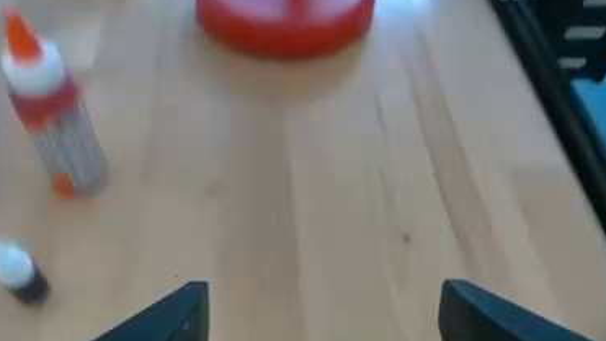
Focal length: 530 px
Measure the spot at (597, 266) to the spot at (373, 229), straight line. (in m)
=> Roughly 0.132 m in a straight line.
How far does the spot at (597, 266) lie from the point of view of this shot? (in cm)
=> Approximately 32.0 cm.
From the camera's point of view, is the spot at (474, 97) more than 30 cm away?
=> Yes
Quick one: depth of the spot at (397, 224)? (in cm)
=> 32.8 cm or so.
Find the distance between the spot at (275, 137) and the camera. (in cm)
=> That's 36.7 cm.
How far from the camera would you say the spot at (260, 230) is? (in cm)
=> I'd estimate 31.6 cm.
